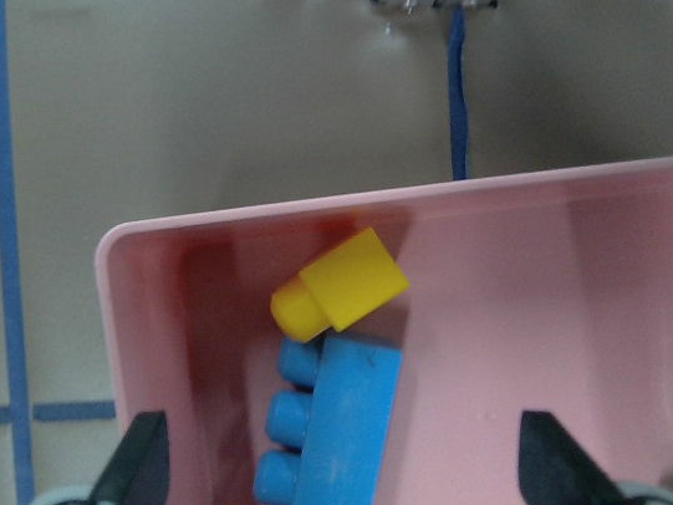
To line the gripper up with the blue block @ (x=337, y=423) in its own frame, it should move 3 mm to the right and 55 mm down.
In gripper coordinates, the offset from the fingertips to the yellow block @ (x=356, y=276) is 10 mm to the right, 20 mm up and 91 mm forward.
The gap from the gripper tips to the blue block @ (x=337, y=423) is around 123 mm.
